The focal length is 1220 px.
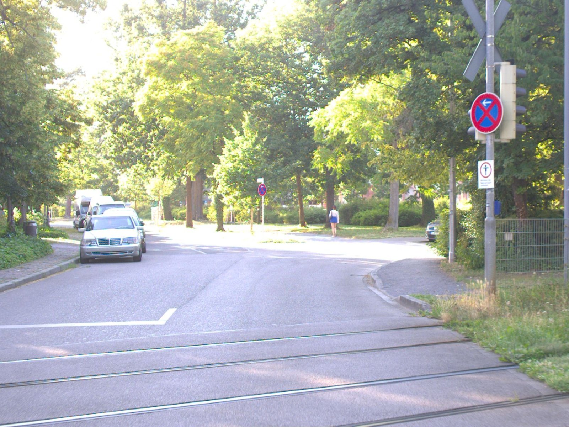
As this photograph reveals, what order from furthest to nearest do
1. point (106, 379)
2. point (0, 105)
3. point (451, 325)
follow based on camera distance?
point (0, 105)
point (451, 325)
point (106, 379)

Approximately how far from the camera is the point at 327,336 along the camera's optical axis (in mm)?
14103

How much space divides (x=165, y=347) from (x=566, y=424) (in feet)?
18.0

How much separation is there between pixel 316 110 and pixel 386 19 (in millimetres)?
51217

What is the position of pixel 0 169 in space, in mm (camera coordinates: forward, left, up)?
(37921, 8796, 1358)

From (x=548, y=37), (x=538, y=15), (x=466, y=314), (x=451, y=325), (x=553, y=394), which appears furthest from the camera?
(x=548, y=37)

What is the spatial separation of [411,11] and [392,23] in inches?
28.5

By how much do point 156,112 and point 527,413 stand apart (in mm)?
71632

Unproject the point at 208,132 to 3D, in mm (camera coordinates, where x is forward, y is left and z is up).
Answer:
(76359, 4758, 5024)

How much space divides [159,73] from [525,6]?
58180mm

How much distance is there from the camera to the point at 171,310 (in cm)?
1741

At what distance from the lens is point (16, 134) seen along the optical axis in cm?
3854

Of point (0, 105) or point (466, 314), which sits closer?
point (466, 314)

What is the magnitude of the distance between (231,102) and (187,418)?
224ft

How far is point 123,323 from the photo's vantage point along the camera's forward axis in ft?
50.9

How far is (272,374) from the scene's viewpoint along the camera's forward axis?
10762mm

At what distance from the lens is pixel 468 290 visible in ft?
68.4

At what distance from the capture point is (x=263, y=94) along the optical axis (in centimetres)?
7687

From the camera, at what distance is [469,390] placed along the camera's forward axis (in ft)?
32.3

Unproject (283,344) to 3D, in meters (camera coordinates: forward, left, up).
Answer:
(13.09, 0.01, -1.40)

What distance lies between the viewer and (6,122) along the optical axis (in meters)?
38.9

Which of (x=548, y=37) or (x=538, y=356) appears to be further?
(x=548, y=37)

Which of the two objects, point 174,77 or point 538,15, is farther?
point 174,77
